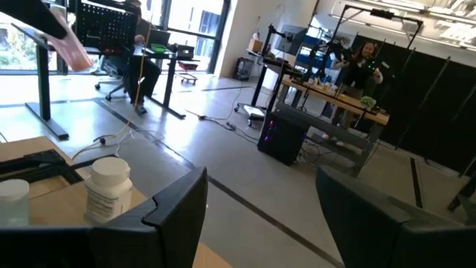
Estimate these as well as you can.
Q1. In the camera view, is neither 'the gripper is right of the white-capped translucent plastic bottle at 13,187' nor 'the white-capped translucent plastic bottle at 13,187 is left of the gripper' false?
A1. yes

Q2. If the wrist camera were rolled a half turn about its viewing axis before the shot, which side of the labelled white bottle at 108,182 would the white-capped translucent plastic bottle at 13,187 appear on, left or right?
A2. right

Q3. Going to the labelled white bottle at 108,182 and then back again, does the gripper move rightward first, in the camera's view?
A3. no

